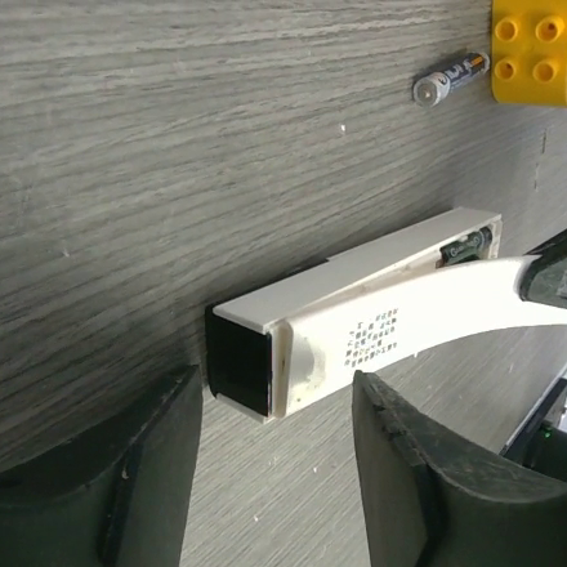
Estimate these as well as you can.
Q1. The orange-yellow toy, left or right of the fingertips, and how much? No need to be exact.
A1. right: 11 centimeters

Q2. Compute the distance along the gripper's forward axis from the finger tips to the orange-yellow toy. No need to be exact.
A2. around 14 centimeters

